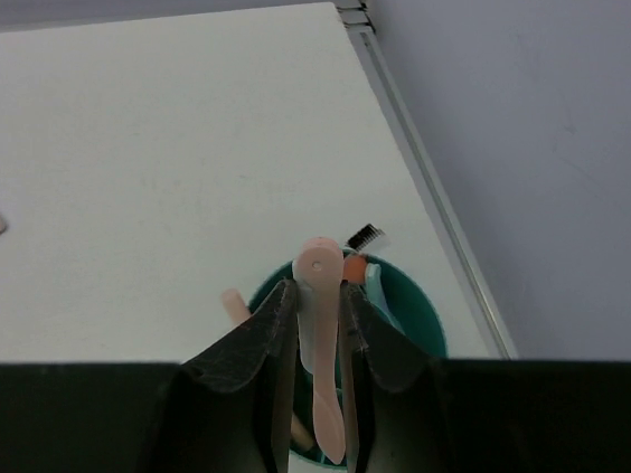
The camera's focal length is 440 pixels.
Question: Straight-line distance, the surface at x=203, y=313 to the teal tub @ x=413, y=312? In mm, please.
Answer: About 182 mm.

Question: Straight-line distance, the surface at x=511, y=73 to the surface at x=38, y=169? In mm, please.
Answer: About 459 mm.

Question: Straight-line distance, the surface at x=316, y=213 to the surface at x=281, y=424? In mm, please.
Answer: About 362 mm.

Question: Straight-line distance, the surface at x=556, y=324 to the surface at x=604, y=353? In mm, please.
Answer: About 49 mm.

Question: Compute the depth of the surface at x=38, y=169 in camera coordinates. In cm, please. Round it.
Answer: About 42 cm.

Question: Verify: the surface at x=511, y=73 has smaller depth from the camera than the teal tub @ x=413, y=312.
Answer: No.

